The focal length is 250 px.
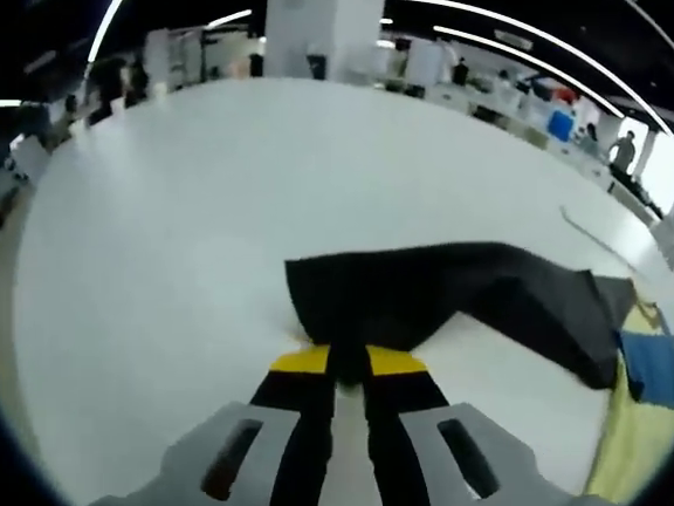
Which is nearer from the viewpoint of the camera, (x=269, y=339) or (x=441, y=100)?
(x=269, y=339)

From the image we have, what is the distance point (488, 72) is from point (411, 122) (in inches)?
256.10

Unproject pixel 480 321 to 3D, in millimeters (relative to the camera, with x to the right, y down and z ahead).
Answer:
(94, 46, 139)

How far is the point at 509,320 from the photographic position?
0.448 feet

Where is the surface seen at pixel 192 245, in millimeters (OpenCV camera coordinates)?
(-112, -5, 168)

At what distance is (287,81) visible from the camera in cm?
91.2

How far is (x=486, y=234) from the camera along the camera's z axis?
20.5 centimetres

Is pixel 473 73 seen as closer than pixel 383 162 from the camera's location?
No

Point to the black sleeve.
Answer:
(431, 295)

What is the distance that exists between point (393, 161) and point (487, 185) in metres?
0.14

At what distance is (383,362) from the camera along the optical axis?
9.1 cm

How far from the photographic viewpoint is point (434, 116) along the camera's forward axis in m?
0.57

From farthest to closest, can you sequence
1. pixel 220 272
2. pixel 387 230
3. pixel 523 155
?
pixel 523 155 > pixel 387 230 > pixel 220 272

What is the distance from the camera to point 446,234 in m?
0.20

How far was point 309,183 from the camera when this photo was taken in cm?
24.1

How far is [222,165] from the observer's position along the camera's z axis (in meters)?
0.26

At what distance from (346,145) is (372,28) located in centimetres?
305.5

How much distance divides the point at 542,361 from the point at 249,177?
30.8 centimetres
